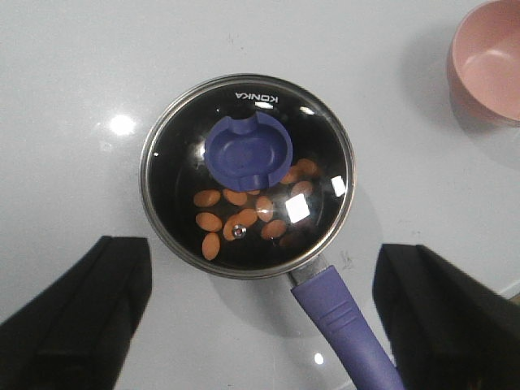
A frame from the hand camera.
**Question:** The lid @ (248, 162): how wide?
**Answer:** Just about 16.8 cm.

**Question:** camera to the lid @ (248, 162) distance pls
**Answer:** Around 27.3 cm.

